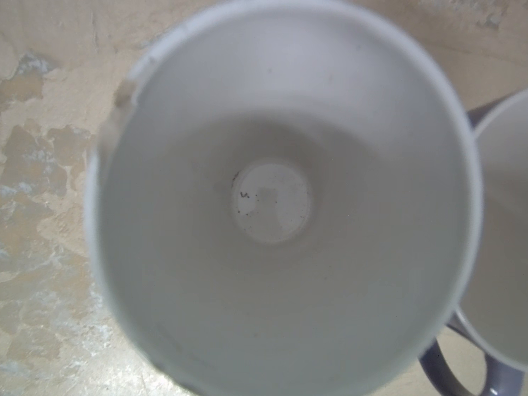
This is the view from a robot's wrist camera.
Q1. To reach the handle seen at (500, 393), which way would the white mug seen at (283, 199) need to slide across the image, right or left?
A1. right

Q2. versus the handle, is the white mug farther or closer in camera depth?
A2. farther

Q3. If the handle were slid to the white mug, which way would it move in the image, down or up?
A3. up

